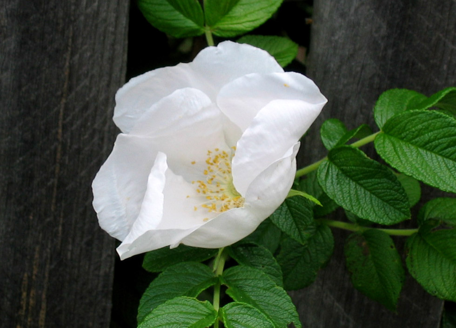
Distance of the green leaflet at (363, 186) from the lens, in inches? about 9.9in
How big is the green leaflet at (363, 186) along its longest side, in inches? about 1.3in
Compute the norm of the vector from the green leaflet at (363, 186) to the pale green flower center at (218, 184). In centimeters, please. about 5.5cm
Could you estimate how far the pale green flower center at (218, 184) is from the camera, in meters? about 0.276m
